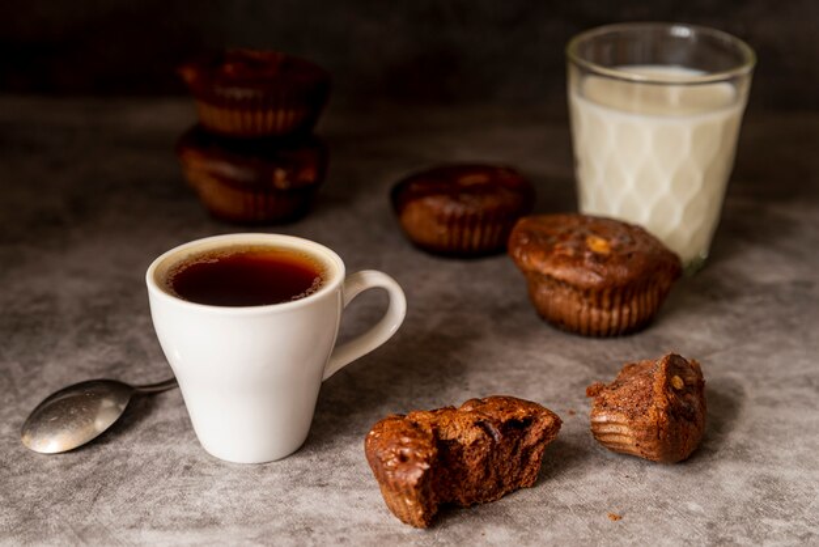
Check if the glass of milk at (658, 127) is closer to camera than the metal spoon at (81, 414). No.
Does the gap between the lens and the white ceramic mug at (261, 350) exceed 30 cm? Yes.
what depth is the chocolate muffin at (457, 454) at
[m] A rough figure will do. I'd say 0.55 m.
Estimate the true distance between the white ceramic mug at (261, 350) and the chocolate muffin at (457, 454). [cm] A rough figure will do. Just about 7 cm.
